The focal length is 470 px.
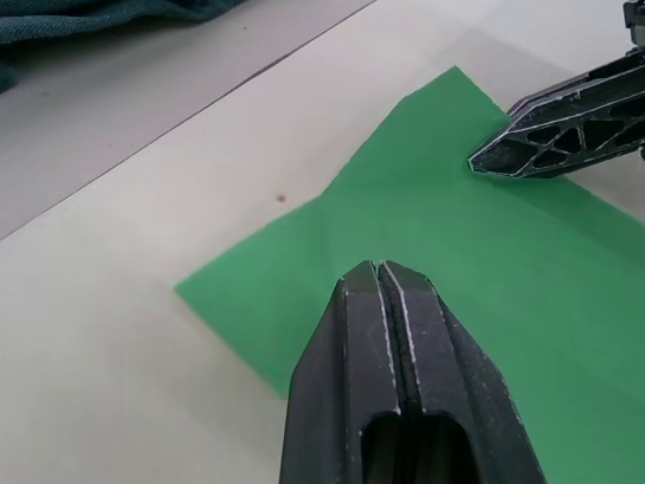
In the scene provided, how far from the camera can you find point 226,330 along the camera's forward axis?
0.121m

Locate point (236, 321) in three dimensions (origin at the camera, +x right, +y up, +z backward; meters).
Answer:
(-0.022, -0.021, -0.123)

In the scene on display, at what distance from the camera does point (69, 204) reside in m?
0.153

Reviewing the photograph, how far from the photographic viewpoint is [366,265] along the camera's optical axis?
8.8cm

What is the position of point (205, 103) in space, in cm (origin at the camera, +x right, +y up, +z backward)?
(-4.7, 5.6, -18.9)

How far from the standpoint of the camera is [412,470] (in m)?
0.060

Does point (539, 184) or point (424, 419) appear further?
point (539, 184)

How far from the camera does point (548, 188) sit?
16.3 cm

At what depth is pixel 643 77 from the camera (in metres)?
0.146

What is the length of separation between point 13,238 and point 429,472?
140 mm

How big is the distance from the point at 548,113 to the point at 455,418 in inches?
5.16

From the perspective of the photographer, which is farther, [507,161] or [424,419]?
[507,161]

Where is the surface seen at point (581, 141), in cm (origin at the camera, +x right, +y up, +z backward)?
(8.8, 3.4, -15.4)

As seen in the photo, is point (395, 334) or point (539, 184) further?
point (539, 184)

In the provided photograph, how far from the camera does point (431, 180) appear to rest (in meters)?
0.159

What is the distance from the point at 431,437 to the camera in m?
0.059

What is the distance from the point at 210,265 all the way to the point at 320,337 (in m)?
0.072

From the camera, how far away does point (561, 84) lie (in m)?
0.159
